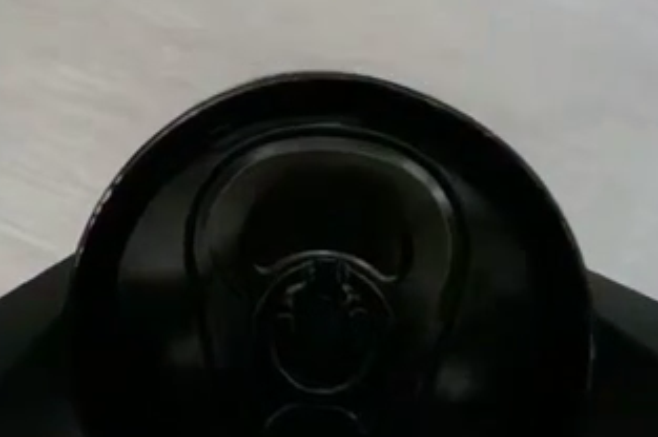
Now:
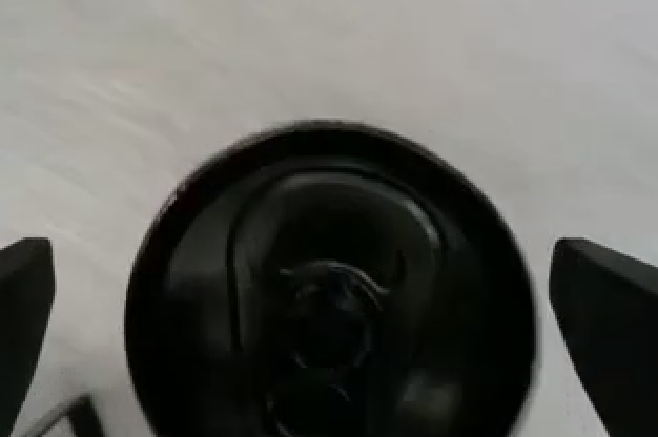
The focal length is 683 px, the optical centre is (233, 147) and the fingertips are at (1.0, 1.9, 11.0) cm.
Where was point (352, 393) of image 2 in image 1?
[364, 417]
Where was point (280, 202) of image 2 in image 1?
[248, 180]
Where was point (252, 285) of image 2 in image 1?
[221, 288]
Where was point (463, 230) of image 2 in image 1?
[481, 191]
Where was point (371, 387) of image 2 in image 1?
[387, 407]
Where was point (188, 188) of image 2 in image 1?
[129, 173]
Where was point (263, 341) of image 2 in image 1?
[243, 358]
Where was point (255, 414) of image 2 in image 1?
out of view
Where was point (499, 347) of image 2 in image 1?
[539, 336]
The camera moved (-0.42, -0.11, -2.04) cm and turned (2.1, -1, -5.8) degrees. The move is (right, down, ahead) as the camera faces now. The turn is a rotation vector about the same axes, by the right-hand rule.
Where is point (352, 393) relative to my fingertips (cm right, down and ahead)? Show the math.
In image 1: (364, 417)
Lens distortion: small
Corrected for the turn = (364, 417) rotated by (-2.1, 1, 5.8) degrees = (349, 460)
Parallax in y = 460 - 393 = 67 px
Pixels from centre = 460 - 147 = 313 px
Depth = (focal length * move down - pixels from centre * move ahead) / parallax = (683 * (-0.11) - 313 * (-2.04)) / 67 = (-75.13 - (-638.52)) / 67 = 563.39 / 67 = 8.4 cm
Right of the camera = (x - centre x) * depth / focal length = (352 - 233) * 8.4 / 683 = 1.5 cm
Down from the camera = (y - centre y) * depth / focal length = (393 - 147) * 8.4 / 683 = 3.0 cm
Offset = (right, down, depth) - fingertips = (1.5, 3.0, 8.4) - (1.0, 1.9, 11.0) = (0.5, 1.1, -2.6) cm
Would the fingertips close on that exact spot? maybe
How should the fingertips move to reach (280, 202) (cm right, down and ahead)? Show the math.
In image 1: (248, 180)
Lens distortion: small
Corrected for the turn = (248, 180) rotated by (-2.1, 1, 5.8) degrees = (255, 207)
Parallax in x = 255 - 280 = -25 px
Pixels from centre = 255 - 233 = 22 px
Depth = (focal length * move right - pixels from centre * move ahead) / parallax = (683 * (-0.42) - 22 * (-2.04)) / (-25) = (-286.86 - (-44.88)) / (-25) = -241.98 / (-25) = 9.7 cm
Right of the camera = (x - centre x) * depth / focal length = (280 - 233) * 9.7 / 683 = 0.7 cm
Down from the camera = (y - centre y) * depth / focal length = (202 - 147) * 9.7 / 683 = 0.8 cm
Offset = (right, down, depth) - fingertips = (0.7, 0.8, 9.7) - (1.0, 1.9, 11.0) = (-0.3, -1.1, -1.3) cm
Would the fingertips close on that exact spot? maybe
